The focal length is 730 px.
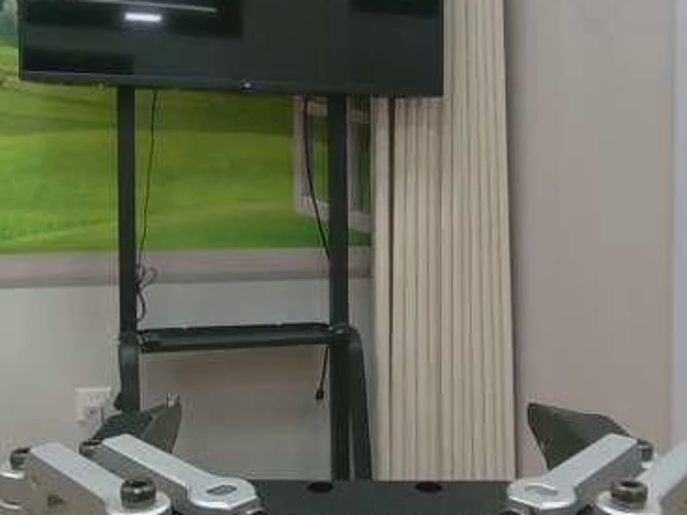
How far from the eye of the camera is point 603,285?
1.639 metres

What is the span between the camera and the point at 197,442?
6.253ft

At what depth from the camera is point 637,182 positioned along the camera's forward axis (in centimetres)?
151.6

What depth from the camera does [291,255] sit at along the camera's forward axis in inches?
76.58

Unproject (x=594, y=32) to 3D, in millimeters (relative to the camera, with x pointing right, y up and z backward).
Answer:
(554, 497, -1624)

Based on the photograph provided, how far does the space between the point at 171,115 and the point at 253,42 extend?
12.97 inches

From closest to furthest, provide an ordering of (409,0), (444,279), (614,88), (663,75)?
(663,75), (614,88), (409,0), (444,279)

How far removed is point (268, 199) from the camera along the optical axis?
1.919 meters

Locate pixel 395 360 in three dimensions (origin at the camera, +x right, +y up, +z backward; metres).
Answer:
(0.133, -0.264, -1.885)

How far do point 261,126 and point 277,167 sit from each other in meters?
0.116

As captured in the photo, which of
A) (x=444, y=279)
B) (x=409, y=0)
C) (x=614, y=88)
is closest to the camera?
(x=614, y=88)

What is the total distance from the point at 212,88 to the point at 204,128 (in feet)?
0.799

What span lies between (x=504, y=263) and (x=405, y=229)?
29.0 cm

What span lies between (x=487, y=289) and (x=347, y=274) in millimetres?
379

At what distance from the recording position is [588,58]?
5.412 ft

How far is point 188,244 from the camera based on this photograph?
187.2cm

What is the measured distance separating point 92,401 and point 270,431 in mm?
467

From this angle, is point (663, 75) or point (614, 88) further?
point (614, 88)

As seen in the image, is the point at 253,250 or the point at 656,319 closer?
the point at 656,319

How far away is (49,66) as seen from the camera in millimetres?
1517

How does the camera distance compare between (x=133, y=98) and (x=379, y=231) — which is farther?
(x=379, y=231)

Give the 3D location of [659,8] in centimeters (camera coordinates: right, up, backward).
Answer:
(61.5, 48.5, -143.0)

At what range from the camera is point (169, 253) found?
6.103 ft
